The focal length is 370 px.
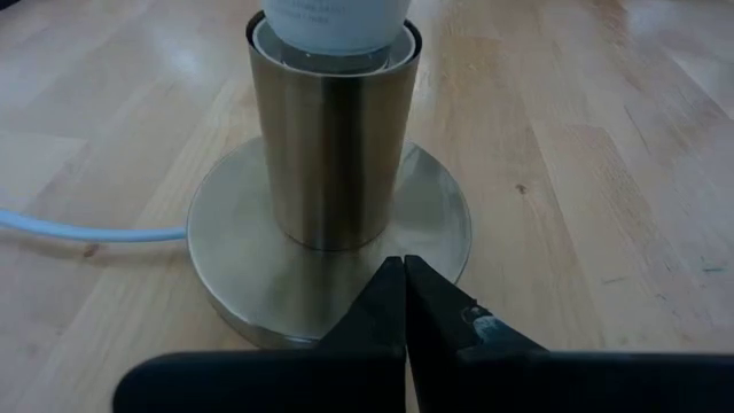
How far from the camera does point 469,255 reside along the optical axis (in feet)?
0.47

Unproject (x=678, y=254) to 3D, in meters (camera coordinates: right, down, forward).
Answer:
(0.129, 0.018, 0.154)

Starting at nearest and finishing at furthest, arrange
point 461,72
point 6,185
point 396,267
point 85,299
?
point 396,267
point 85,299
point 6,185
point 461,72

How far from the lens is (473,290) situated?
5.28 inches

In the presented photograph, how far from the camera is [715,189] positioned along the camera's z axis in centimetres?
18.3

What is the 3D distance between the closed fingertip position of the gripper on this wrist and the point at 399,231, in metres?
0.03

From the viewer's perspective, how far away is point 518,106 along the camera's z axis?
217mm

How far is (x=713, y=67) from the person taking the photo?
274mm

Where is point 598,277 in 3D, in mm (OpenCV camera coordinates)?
(88, 26, 143)

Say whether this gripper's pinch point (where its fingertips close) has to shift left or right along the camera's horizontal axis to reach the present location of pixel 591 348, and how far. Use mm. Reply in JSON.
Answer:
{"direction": "right", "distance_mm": 64}

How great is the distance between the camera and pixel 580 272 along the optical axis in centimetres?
14.3

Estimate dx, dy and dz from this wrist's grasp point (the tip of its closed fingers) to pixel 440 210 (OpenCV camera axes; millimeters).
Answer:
(18, -19, 39)

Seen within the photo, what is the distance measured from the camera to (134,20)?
245 mm

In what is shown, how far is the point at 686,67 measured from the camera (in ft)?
0.89

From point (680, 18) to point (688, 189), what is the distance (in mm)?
252

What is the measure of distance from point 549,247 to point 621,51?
0.723 feet

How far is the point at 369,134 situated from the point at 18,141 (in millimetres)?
169

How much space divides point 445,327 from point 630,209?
149mm

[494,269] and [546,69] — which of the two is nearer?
[494,269]

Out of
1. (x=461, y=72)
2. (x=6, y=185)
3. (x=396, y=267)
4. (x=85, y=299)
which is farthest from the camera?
(x=461, y=72)

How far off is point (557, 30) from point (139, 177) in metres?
0.31

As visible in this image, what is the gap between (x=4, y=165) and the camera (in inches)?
6.02

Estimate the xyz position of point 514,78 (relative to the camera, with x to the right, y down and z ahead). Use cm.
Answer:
(9.3, -8.5, 23.8)

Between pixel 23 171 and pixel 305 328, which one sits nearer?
pixel 305 328

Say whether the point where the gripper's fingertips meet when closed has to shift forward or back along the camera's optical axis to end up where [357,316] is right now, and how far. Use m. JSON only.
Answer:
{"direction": "back", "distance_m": 0.040}

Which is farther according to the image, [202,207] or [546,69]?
[546,69]

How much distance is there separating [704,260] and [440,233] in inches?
4.45
